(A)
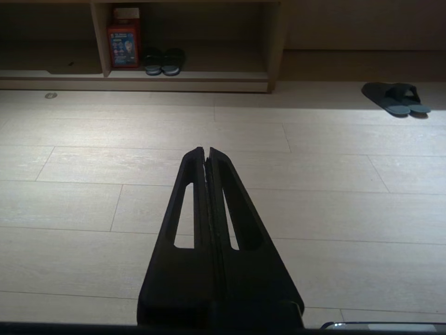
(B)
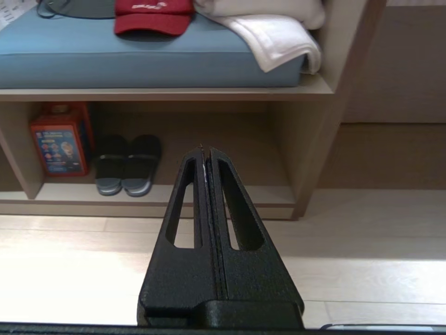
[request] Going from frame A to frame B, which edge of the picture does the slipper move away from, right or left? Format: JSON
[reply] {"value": "right"}
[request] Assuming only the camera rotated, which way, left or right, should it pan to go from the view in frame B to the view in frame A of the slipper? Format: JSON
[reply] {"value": "left"}
